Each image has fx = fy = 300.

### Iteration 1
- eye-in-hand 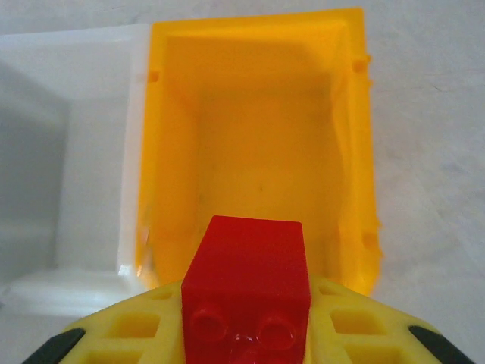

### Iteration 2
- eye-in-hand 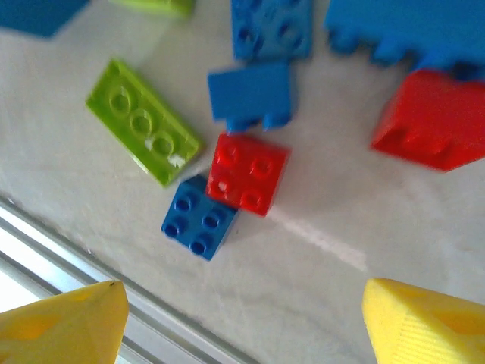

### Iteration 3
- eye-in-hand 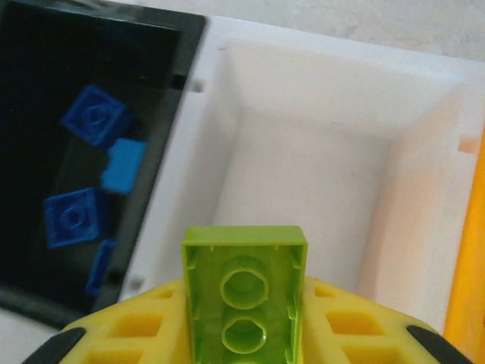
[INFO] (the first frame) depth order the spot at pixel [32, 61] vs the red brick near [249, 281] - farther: the spot at pixel [32, 61]
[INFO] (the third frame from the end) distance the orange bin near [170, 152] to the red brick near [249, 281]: 4.9 in
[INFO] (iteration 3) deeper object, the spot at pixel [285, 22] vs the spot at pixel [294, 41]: the spot at pixel [285, 22]
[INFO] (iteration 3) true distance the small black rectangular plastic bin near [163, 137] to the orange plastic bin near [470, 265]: 5.1 in
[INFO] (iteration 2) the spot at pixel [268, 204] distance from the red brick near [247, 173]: 0.7 in
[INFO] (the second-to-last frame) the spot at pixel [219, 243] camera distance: 5.9 in
